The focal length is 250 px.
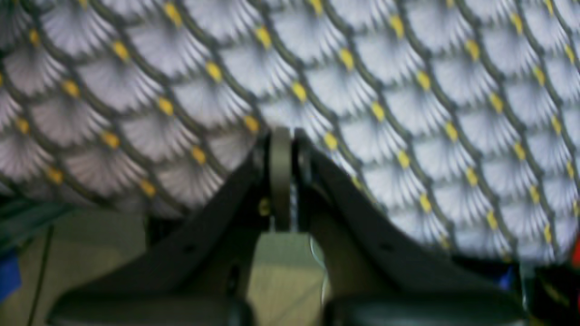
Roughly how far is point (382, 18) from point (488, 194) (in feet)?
0.351

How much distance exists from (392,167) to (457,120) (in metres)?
0.040

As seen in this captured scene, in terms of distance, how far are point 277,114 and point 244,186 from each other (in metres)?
0.048

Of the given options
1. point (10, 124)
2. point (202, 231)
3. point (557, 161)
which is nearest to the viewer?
point (202, 231)

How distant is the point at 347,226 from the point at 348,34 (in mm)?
89

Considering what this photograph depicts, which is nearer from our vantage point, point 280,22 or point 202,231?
point 202,231

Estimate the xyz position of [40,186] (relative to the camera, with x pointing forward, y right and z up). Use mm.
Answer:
(114, -117, -11)

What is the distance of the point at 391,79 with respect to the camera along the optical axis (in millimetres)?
119

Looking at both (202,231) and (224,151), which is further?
(224,151)

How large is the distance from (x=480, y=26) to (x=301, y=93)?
0.092m

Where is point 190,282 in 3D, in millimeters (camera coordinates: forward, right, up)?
(49, -20, -24)

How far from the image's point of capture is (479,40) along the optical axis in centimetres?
11.9

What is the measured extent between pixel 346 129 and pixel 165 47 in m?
0.089

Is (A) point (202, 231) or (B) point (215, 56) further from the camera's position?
(B) point (215, 56)

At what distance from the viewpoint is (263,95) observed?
11.5 cm

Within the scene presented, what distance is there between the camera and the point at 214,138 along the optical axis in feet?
0.383

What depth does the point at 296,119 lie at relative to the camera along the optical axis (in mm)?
119

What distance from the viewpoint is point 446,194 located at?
13.0 centimetres

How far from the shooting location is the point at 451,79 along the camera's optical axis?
4.77 inches

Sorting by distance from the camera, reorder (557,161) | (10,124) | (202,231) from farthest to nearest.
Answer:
(557,161) > (10,124) > (202,231)

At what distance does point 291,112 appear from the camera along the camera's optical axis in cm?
11.8

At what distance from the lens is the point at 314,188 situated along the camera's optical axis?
8.4 cm

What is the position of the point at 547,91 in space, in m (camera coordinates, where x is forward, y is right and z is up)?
(0.125, 0.132, 0.037)
